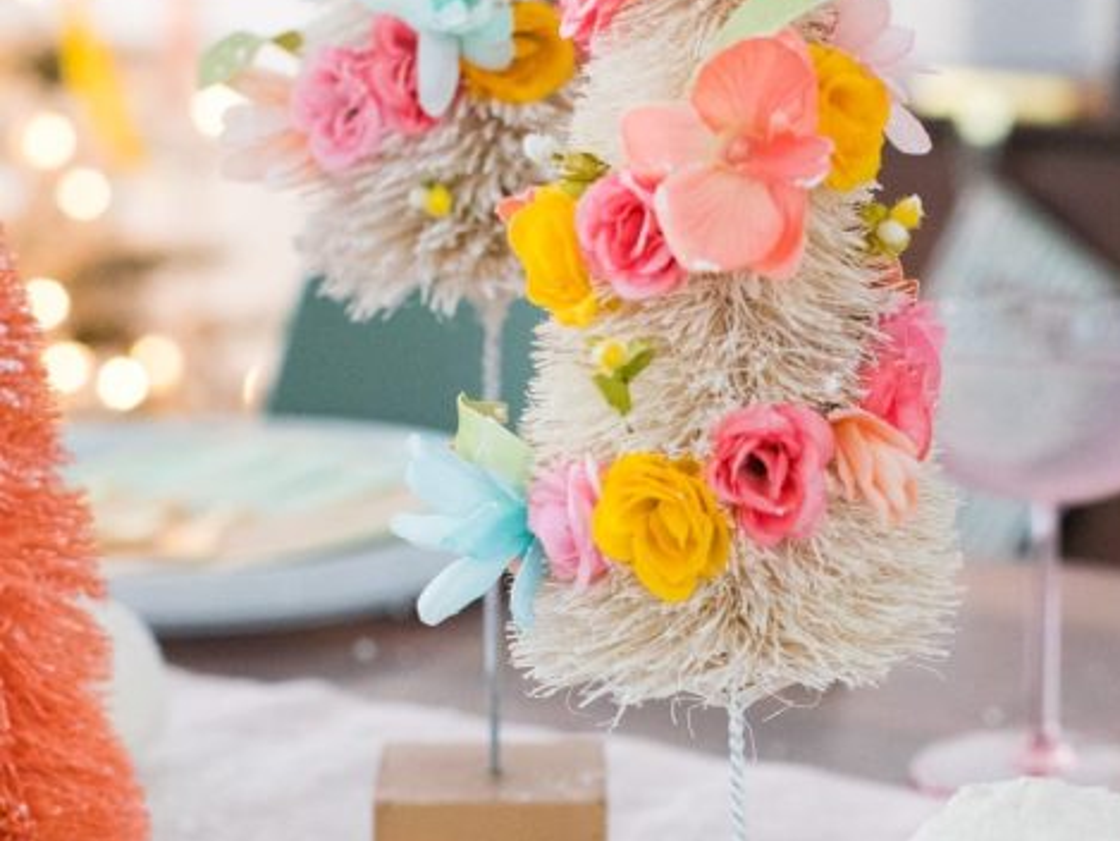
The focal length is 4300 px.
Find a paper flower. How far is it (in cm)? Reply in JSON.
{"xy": [734, 158], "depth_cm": 84.4}
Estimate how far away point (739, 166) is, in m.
0.844
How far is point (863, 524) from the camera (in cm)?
87.6
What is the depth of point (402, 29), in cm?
101.6
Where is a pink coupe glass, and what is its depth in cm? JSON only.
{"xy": [1054, 455], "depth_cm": 115.1}
